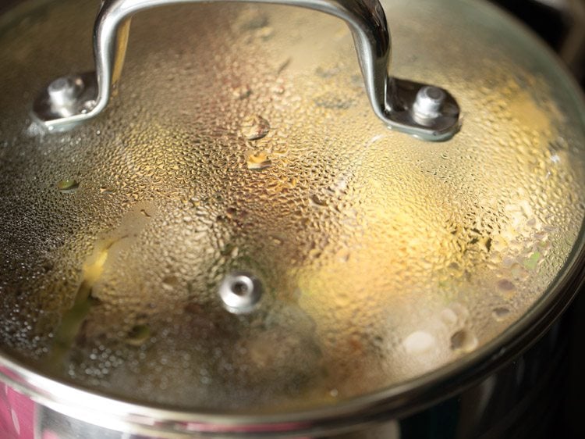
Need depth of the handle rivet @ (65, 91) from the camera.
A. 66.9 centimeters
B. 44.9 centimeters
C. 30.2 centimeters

C.

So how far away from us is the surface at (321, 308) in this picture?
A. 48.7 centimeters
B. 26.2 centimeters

B.

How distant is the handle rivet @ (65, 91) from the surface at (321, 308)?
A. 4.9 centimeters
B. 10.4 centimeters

B.

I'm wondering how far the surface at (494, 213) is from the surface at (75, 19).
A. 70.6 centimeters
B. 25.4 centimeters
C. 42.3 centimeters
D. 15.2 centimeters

D.

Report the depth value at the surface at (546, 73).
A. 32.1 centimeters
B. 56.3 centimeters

A.

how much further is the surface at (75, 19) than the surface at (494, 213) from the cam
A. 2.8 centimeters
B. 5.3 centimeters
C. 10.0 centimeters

B.

